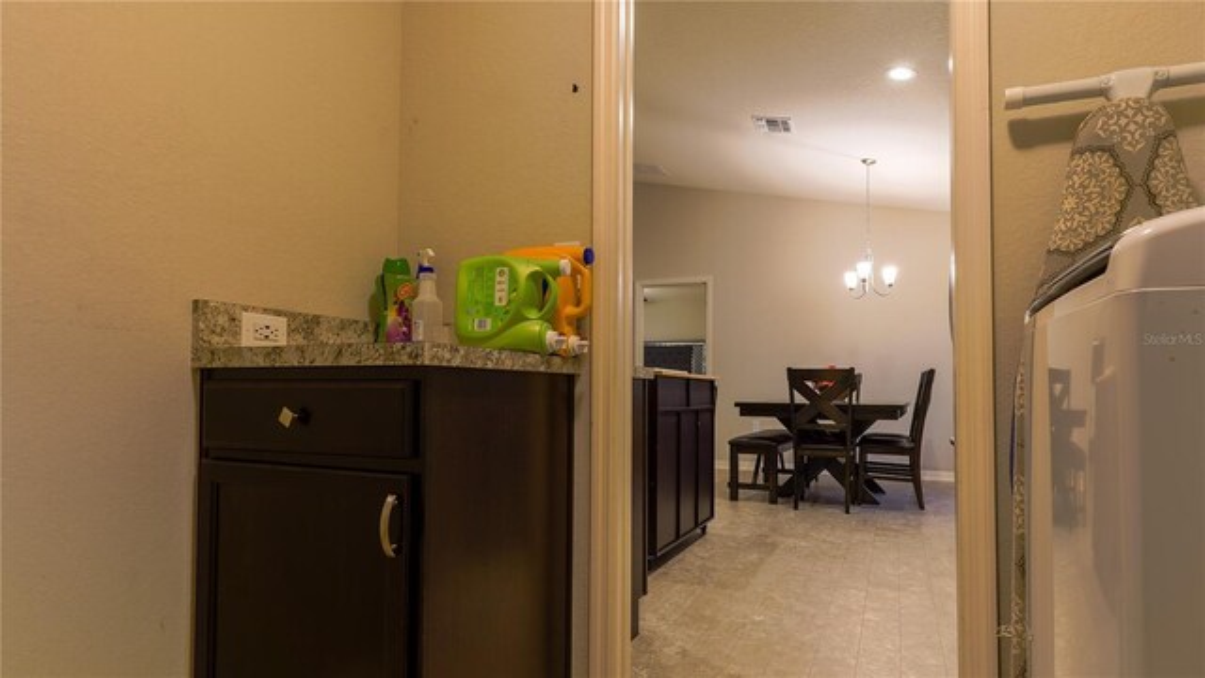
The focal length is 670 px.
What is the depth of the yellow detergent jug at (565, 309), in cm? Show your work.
Endpoints: (510, 249), (571, 354)
Actual size ≈ 26.0 cm
Apparent size = sqrt((571 - 510)^2 + (354 - 249)^2) = 121 px
Depth = focal length * actual size / apparent size = 670 * 26.0 / 121 = 144.0 cm
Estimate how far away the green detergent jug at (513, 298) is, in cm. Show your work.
Endpoints: (454, 304), (556, 304)
Actual size ≈ 20.6 cm
Apparent size = 556 - 454 = 102 px
Depth = focal length * actual size / apparent size = 670 * 20.6 / 102 = 135.3 cm
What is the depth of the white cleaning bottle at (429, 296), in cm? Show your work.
Endpoints: (427, 248), (427, 342)
Actual size ≈ 21.1 cm
Apparent size = 342 - 248 = 94 px
Depth = focal length * actual size / apparent size = 670 * 21.1 / 94 = 150.4 cm
